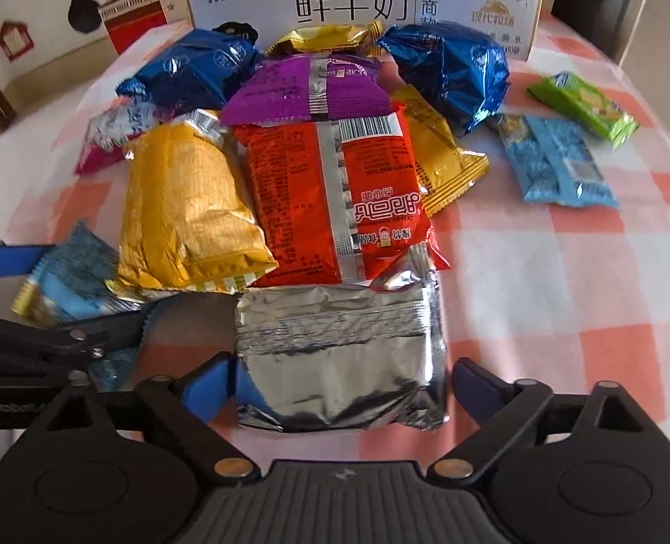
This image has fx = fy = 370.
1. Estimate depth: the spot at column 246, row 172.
183 millimeters
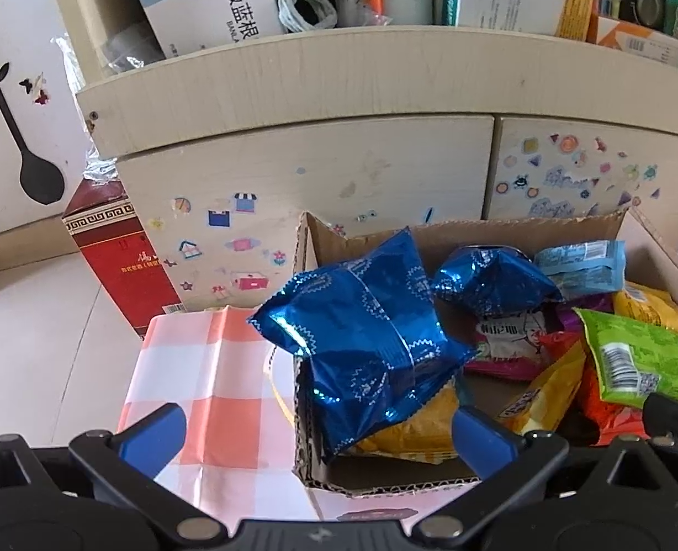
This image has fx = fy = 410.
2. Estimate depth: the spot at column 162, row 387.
291 millimeters
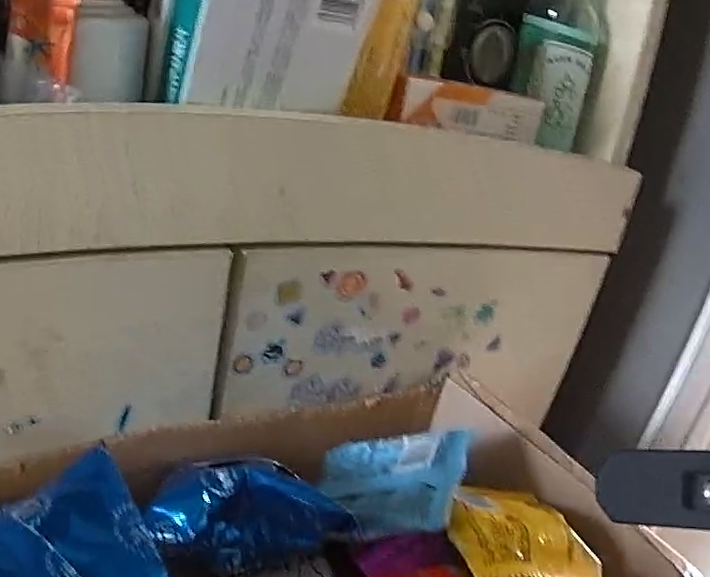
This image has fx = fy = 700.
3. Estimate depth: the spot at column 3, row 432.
267 millimeters
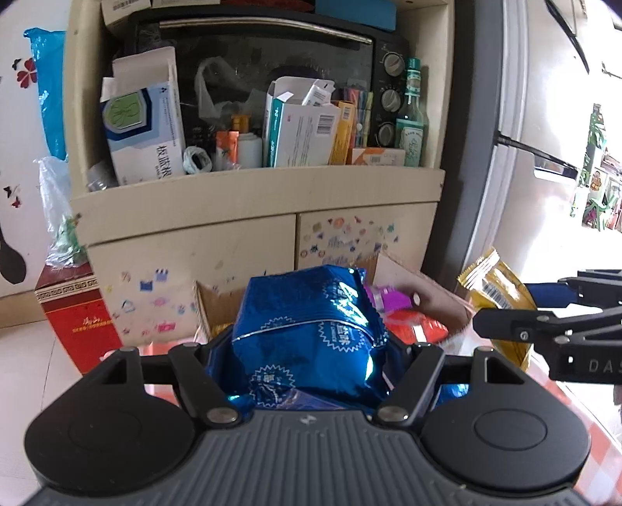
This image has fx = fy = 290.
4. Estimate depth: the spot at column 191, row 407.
62 millimeters
